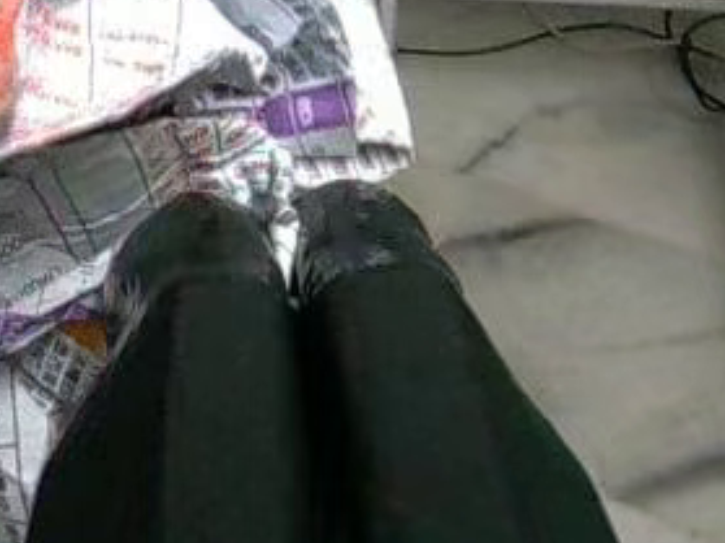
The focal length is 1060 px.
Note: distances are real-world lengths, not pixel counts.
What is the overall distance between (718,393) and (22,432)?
0.96 m

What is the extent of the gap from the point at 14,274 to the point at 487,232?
1005 millimetres

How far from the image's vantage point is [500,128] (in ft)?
3.91

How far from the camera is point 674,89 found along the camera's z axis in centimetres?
125.8

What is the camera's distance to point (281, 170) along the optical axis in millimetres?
108

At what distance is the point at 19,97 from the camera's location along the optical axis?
9.6cm

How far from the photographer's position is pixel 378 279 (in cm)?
7.9

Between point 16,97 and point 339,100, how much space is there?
0.04m

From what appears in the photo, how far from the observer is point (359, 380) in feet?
0.23

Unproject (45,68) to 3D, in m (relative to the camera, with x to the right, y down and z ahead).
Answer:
(-0.031, -0.020, 0.098)

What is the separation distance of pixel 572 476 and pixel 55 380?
5.8 centimetres

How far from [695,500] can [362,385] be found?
36.66 inches

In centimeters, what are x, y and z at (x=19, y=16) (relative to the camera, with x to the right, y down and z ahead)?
(-3.3, -2.5, 9.7)

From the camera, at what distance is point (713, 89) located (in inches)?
49.58

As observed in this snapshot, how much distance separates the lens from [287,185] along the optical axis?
0.11m

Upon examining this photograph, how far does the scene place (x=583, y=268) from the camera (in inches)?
42.31

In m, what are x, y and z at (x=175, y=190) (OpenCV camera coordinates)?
(-0.019, -0.008, 0.105)
